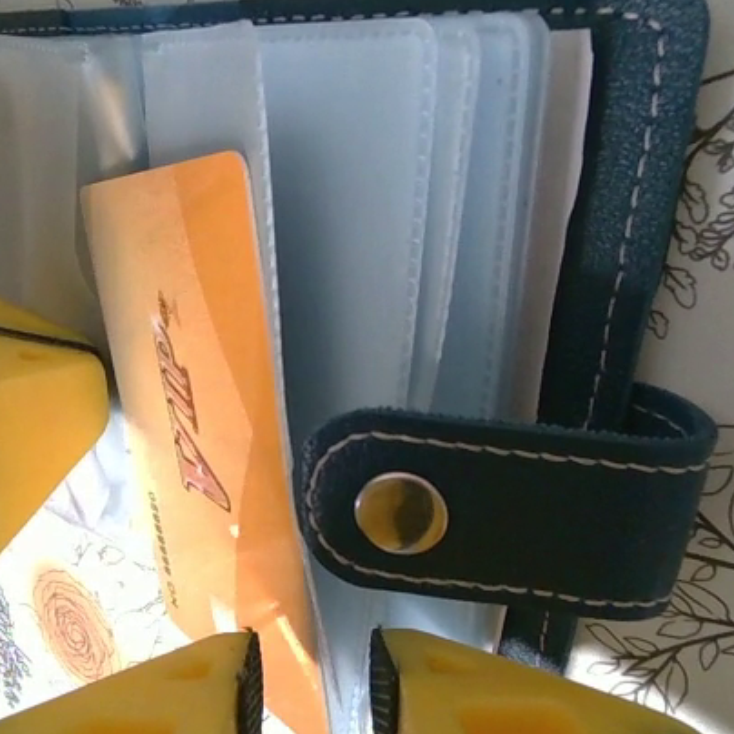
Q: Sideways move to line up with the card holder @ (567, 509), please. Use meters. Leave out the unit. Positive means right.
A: 0.024
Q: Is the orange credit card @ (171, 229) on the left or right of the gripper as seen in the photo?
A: left
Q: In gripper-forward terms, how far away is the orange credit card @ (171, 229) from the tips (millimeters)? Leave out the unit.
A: 27
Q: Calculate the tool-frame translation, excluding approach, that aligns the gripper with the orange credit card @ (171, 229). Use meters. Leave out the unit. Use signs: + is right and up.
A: (-0.020, 0.051)
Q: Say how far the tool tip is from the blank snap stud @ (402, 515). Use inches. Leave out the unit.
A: 1.3
